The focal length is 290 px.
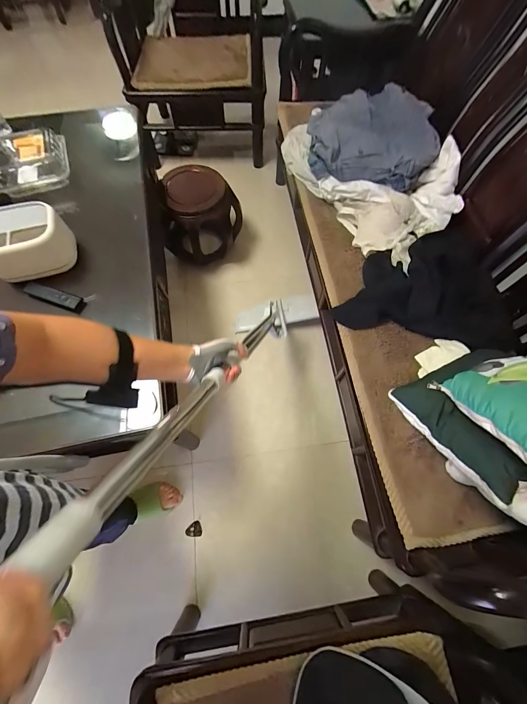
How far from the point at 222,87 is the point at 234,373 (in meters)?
1.550

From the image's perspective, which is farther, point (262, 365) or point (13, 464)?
point (262, 365)

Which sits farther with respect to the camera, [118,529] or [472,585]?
[118,529]

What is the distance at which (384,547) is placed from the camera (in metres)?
0.819

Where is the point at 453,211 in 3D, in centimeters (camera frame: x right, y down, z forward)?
(65.8, -48.5, 100.9)

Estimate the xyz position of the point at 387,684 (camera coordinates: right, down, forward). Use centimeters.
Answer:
(23.6, 63.5, 55.7)

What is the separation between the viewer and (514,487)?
22.02 inches

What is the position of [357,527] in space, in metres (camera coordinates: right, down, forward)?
(0.343, 0.637, 1.058)

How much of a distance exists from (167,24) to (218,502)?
2.470 meters

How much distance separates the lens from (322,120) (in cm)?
106.8

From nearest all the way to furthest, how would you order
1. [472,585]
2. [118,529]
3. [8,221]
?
[472,585] → [8,221] → [118,529]

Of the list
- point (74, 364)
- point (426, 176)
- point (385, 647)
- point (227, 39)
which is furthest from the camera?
point (227, 39)

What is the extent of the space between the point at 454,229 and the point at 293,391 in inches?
32.76

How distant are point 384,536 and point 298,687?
1.307 ft

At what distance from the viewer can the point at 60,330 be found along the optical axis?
0.347 m

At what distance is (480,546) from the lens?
669mm

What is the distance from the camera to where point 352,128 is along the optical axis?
3.021ft

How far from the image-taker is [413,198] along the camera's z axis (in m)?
1.005

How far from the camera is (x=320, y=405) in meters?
1.250

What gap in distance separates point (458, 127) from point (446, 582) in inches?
52.15

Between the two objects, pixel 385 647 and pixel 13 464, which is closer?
pixel 13 464

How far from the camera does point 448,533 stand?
2.206 feet

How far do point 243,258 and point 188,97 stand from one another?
0.780 metres
